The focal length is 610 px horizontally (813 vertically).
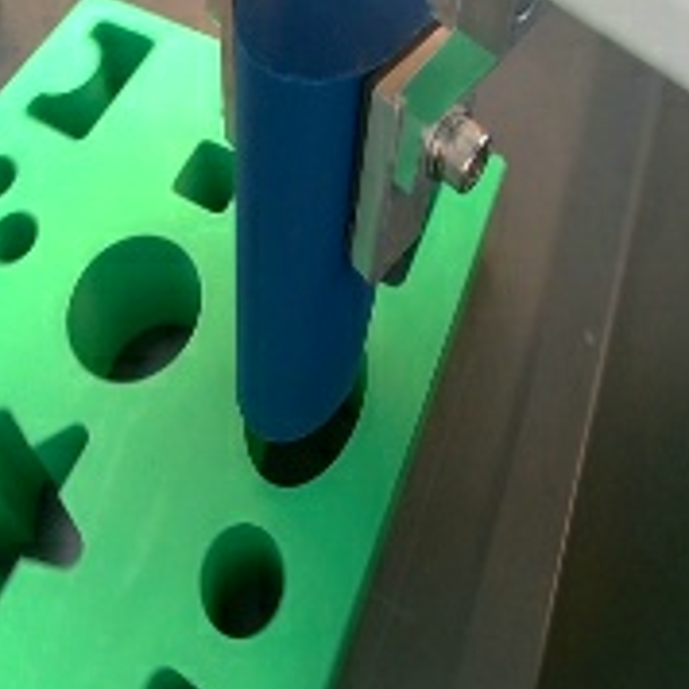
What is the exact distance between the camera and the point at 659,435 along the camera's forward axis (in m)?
0.223

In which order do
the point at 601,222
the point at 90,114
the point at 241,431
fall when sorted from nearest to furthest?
1. the point at 241,431
2. the point at 90,114
3. the point at 601,222

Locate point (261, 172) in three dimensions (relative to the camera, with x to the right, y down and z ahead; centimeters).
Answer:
(-1.8, -2.7, 12.6)

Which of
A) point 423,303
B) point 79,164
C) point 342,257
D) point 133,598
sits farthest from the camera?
point 79,164

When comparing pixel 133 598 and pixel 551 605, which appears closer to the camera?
pixel 133 598

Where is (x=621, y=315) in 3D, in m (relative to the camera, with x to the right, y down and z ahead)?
(0.124, -0.010, 0.287)

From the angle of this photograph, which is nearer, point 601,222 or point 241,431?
point 241,431

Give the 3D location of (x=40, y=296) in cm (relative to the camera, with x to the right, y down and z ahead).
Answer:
(-12.0, -1.4, 22.7)

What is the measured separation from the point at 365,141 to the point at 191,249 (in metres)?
0.137

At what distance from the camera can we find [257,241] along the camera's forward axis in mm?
138

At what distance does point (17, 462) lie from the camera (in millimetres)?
224

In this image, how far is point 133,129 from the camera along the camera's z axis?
266mm

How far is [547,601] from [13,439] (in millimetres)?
206

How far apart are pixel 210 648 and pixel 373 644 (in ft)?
0.237

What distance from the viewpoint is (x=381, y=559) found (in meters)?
0.242

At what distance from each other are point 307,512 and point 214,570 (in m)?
0.034

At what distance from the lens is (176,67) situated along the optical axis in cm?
28.4

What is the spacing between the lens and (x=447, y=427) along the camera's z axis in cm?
26.6

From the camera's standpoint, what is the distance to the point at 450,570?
242 mm

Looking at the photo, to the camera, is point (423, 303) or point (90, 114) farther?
point (90, 114)

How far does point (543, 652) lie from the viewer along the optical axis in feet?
0.761

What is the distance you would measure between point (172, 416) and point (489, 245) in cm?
17.3

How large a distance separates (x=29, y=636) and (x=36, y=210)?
0.438 feet
